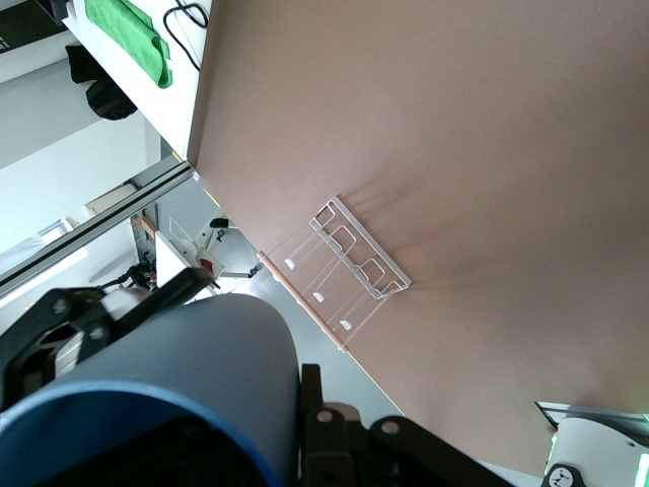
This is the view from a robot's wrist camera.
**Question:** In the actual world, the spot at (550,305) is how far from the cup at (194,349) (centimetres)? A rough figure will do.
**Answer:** 58cm

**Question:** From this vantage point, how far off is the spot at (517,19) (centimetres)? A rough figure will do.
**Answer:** 37cm

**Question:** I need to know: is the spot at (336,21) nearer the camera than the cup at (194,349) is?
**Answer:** no

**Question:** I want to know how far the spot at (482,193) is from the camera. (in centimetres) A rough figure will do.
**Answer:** 53cm

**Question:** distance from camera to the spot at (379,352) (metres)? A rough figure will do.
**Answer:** 1.08m

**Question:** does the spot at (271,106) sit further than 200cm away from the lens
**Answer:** no

